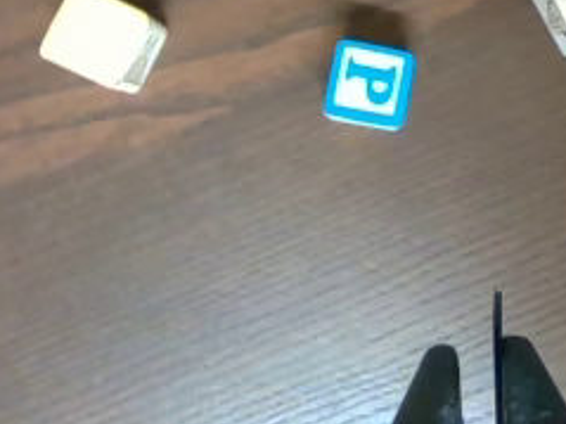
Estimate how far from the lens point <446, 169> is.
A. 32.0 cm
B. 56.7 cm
A
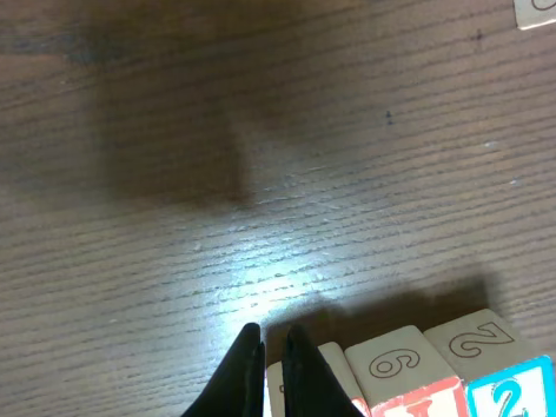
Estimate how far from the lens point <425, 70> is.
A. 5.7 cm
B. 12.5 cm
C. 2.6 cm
B
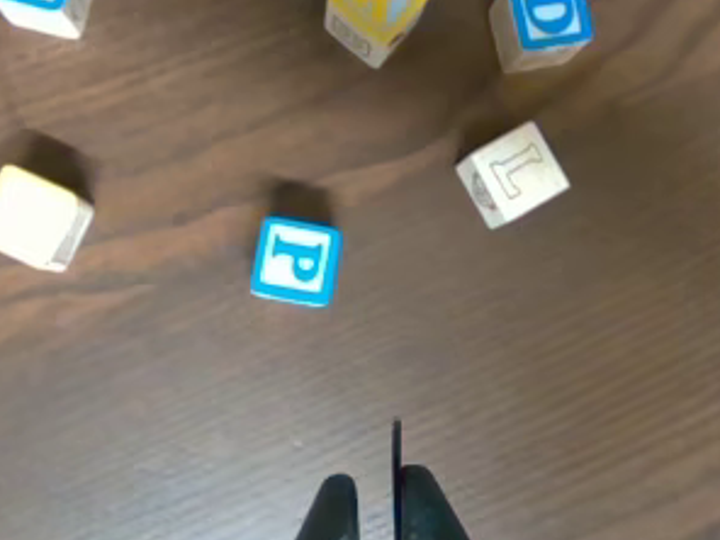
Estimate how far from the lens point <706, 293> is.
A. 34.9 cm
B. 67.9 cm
A
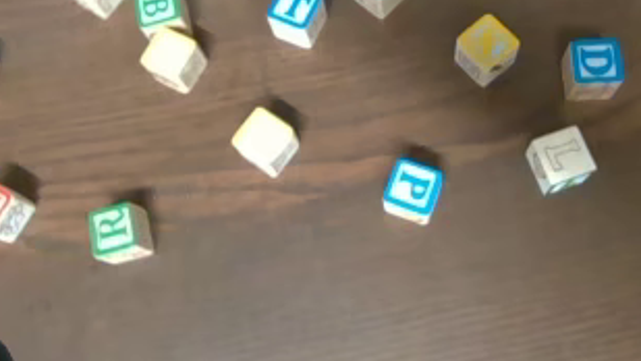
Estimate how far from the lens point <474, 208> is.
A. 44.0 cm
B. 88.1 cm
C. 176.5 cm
A
